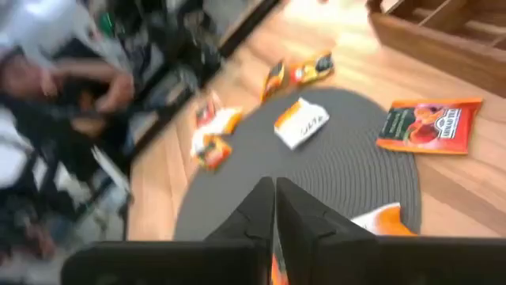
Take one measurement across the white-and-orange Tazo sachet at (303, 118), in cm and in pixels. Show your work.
Actual span ≈ 6.9 cm
Edges: (281, 139), (318, 105)
Span in the image = sqrt((318 - 281)^2 + (139 - 105)^2) = 50 px
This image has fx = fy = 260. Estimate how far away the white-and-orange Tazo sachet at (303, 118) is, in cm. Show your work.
Depth = focal length * actual span / span in the image = 260 * 6.9 / 50 = 35.9 cm
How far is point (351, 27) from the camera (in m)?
0.42
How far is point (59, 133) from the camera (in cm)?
66.3
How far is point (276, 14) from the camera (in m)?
0.65
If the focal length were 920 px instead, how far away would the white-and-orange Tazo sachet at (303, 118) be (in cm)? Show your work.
Depth = focal length * actual span / span in the image = 920 * 6.9 / 50 = 127.0 cm
